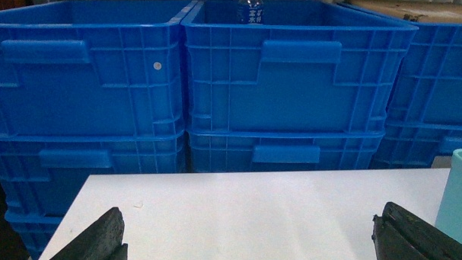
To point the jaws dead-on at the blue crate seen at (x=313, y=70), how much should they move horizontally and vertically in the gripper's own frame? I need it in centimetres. 11.9 to the right; 5.2 down
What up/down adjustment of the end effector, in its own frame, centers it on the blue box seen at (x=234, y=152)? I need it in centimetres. 18.4 down
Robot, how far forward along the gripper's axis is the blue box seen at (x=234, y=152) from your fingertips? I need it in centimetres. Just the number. 34.9
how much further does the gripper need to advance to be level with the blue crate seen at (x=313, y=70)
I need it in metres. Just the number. 0.351
